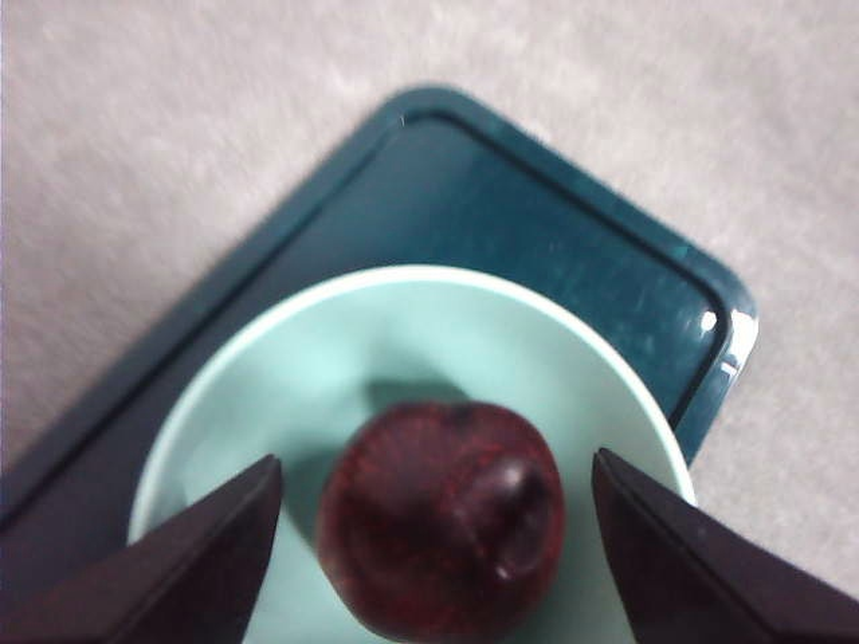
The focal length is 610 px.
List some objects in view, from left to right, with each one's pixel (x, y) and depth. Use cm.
1. light green bowl: [295, 383]; 16.2 cm
2. dark teal tray: [438, 176]; 23.1 cm
3. dark red plum: [438, 523]; 13.0 cm

